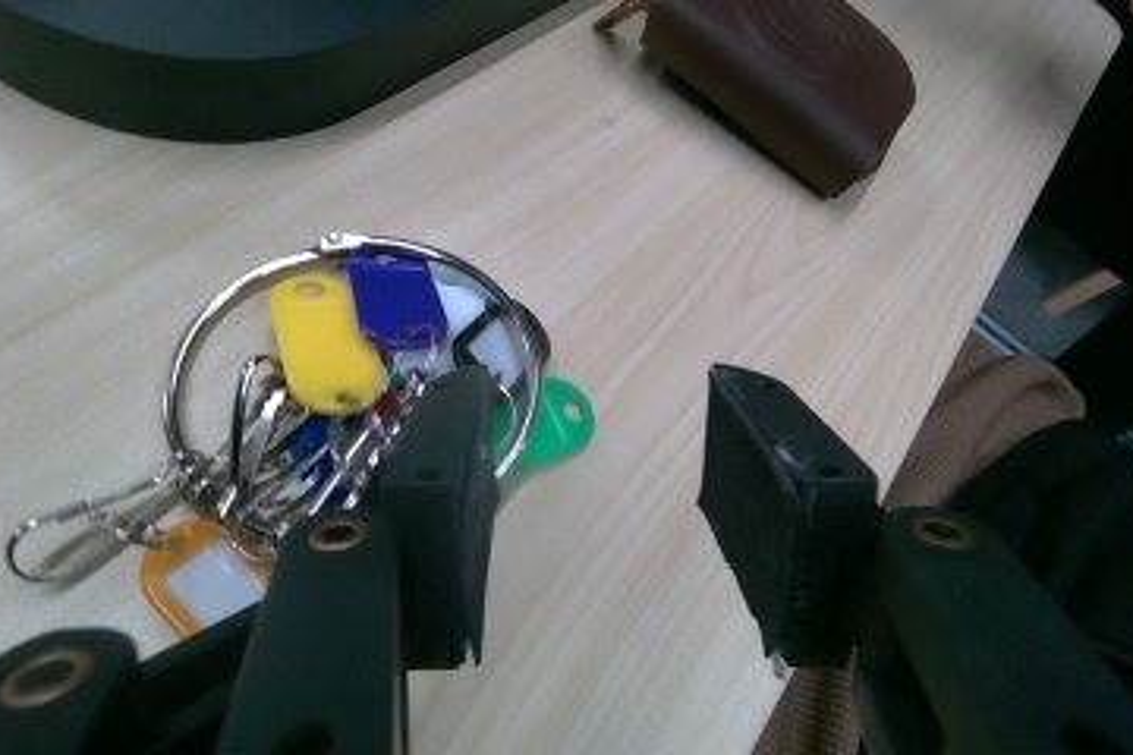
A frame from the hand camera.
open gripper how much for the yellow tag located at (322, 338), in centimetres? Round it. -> 2cm, roughly.
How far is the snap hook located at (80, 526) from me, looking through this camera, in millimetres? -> 144mm from the camera.
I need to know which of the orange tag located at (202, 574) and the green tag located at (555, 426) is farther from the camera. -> That would be the green tag.
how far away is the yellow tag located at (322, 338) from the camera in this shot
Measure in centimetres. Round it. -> Roughly 16cm from the viewpoint.
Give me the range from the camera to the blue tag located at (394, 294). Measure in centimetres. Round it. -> That's 17cm.
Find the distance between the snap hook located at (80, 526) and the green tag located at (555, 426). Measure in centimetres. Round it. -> Straight line: 11cm.
